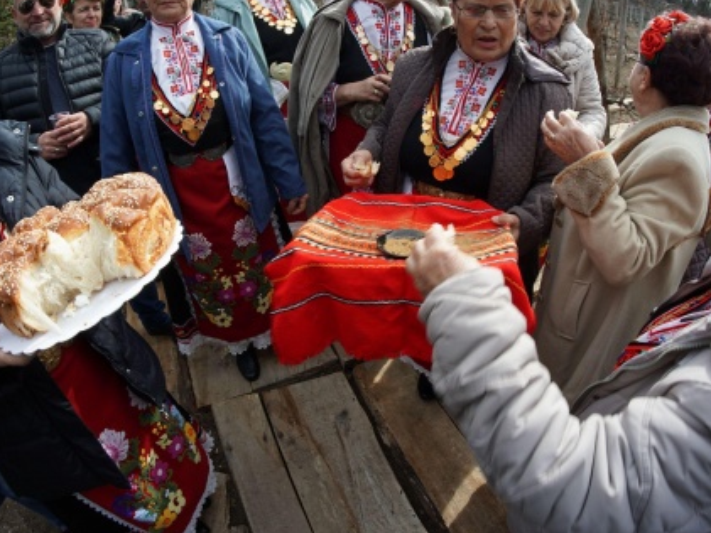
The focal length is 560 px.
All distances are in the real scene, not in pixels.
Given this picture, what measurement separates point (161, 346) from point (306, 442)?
147cm

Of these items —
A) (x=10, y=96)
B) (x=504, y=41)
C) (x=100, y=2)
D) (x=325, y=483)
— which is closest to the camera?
(x=504, y=41)

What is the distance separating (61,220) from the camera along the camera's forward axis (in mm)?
1789

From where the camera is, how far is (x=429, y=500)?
2628mm

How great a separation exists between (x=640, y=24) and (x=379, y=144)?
1615 centimetres

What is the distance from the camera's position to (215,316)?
351 centimetres

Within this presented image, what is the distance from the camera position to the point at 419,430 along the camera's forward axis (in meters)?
2.96

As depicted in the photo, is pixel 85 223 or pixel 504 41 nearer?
pixel 85 223

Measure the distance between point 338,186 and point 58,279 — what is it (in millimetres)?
2309

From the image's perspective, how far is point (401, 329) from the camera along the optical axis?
74.3 inches

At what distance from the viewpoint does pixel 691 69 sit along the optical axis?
1.87 meters

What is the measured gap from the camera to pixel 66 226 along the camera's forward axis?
1766 millimetres

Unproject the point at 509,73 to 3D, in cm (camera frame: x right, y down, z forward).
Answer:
(67, -85, 238)

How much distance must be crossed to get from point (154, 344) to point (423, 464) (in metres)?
2.09

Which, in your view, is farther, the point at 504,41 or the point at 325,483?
the point at 325,483

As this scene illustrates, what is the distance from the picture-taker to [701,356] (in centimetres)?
112

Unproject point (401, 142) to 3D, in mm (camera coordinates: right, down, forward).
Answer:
(209, -575, 2527)

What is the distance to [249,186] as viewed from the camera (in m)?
3.14

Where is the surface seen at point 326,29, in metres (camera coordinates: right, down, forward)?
(-0.18, -1.49, 3.38)

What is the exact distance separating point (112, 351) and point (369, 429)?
1.44 m

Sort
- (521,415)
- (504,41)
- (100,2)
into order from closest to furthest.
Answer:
(521,415)
(504,41)
(100,2)

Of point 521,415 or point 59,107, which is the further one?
point 59,107

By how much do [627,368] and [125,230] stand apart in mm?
1449
